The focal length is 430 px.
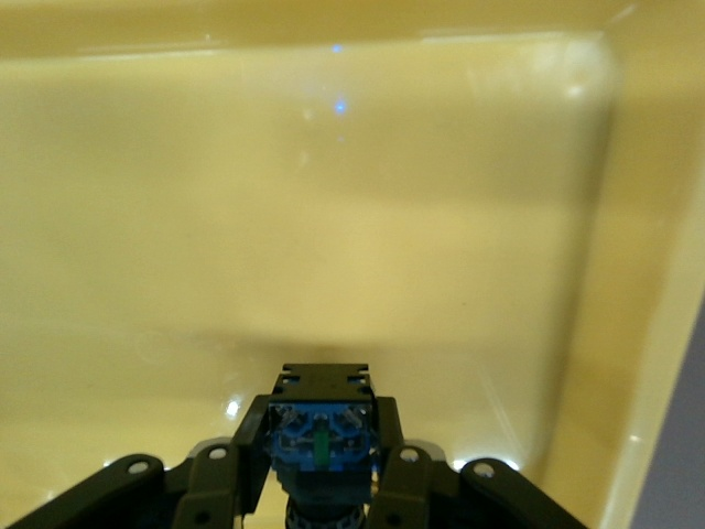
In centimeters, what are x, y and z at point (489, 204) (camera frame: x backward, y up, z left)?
(-15.3, 2.2, -4.8)

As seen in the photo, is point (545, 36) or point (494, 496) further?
point (545, 36)

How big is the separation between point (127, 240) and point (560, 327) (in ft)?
0.57

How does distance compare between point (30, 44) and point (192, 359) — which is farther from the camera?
point (192, 359)

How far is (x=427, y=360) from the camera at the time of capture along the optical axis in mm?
180

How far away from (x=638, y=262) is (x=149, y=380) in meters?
0.20

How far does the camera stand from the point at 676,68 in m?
0.12

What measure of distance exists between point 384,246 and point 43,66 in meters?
0.13

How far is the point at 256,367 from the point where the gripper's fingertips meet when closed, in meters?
0.04

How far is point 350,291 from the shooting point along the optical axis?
6.56 inches

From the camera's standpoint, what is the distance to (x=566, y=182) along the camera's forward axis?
0.493 ft

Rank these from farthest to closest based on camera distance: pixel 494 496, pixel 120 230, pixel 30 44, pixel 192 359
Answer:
pixel 192 359, pixel 120 230, pixel 30 44, pixel 494 496

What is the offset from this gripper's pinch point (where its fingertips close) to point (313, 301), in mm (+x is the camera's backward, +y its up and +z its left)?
(-4, 46, 6)

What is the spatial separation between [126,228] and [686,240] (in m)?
0.19

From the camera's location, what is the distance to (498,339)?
0.18m

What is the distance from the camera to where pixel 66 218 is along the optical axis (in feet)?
0.51

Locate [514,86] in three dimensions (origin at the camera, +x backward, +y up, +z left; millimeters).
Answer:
(-138, 58, -52)

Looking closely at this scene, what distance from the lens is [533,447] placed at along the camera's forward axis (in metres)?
0.20

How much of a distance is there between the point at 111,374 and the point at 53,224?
2.64 inches

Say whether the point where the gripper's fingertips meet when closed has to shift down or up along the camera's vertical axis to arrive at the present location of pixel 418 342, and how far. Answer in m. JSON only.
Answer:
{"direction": "up", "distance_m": 0.028}

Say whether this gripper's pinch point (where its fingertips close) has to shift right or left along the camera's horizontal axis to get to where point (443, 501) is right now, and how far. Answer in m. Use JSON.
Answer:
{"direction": "right", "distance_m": 0.033}

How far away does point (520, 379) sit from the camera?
0.18m

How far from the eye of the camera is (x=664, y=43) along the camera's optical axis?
4.76 inches

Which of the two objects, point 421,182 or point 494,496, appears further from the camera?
point 421,182

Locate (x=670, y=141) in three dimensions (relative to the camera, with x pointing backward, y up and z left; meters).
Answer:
(-0.128, 0.038, -0.096)

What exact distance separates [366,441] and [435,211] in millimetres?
82

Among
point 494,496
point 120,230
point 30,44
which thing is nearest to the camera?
point 494,496
